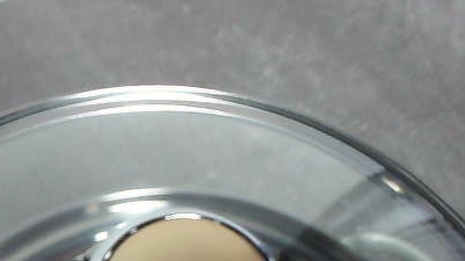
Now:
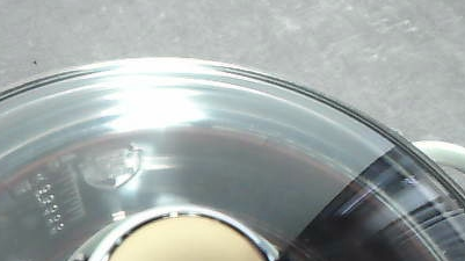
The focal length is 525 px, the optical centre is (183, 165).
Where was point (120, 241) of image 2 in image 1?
moved
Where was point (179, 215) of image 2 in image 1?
moved
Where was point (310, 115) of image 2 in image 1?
moved
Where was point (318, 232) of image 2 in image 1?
out of view
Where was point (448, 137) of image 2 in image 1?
hidden
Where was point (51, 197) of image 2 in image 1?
out of view
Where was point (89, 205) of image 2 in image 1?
out of view
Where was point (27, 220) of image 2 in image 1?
out of view
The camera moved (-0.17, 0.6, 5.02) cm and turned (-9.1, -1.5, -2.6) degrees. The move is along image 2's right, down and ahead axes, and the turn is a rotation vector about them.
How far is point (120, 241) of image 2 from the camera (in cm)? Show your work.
Same point in image 1: it moved, so can't triangulate
Estimated depth ~ 10.7 cm
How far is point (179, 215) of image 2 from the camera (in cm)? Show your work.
Same point in image 1: it moved, so can't triangulate
Estimated depth ~ 10.9 cm
